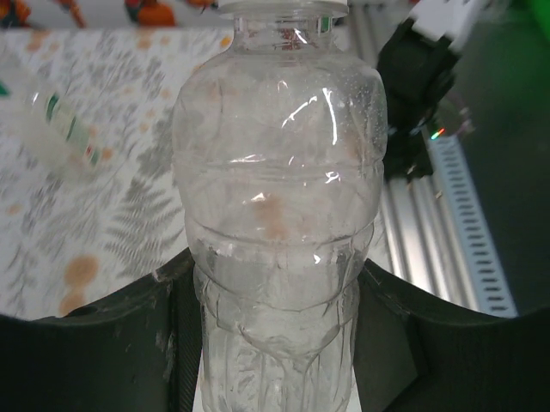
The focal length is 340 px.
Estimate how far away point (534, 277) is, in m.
0.394
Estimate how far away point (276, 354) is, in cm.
8.5
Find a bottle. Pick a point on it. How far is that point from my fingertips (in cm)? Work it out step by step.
Where the fingertips would meet: pixel (274, 249), depth ≈ 14.9 cm
Bottle: pixel (35, 112), depth ≈ 35.5 cm
Forward = object depth − fingertip depth = 35.5 − 14.9 = 20.6 cm
Right of the fingertips ≈ -25.3 cm
Down from the fingertips ≈ -12.0 cm
Total distance = √(forward² + right² + down²) = √(20.6² + (-25.3)² + (-12.0)²) = 34.8 cm
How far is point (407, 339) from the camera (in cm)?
6.2
